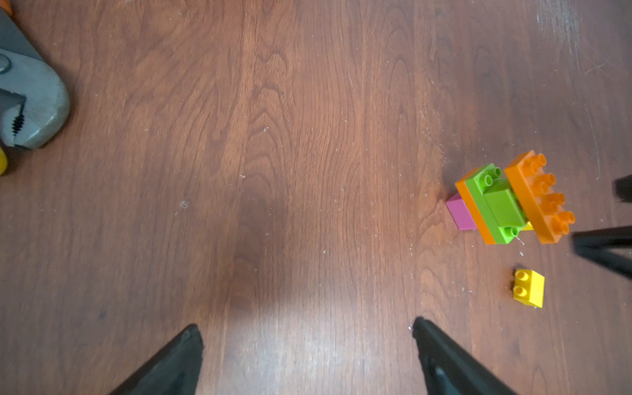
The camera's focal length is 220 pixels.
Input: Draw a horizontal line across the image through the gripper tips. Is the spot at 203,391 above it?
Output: No
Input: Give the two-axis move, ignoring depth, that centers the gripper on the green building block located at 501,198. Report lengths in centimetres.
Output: Right by 16.5cm and up by 0.5cm
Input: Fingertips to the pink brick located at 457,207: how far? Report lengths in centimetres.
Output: 20.6cm
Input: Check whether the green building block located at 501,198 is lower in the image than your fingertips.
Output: No
